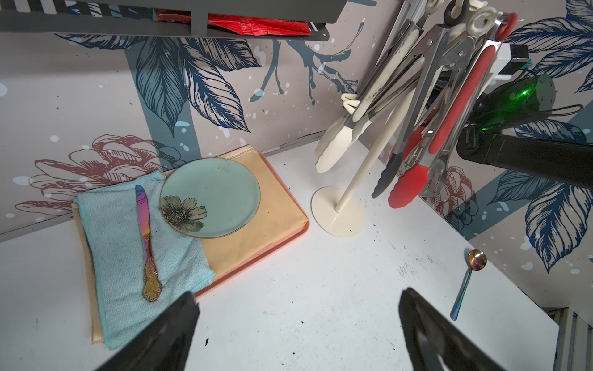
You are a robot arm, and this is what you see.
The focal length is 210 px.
How far ahead along the tool axis is the green plate at (211, 195) from the TCP? Answer in a sentence.
To be level with the green plate at (211, 195), the gripper must still advance 33.2 centimeters.
i need the depth for the iridescent knife at (153, 286)
Answer in a sentence.
The image puts the iridescent knife at (153, 286) at a depth of 32.9 centimeters.
Does aligning the hand with the green plate at (211, 195) involve moving right?
no
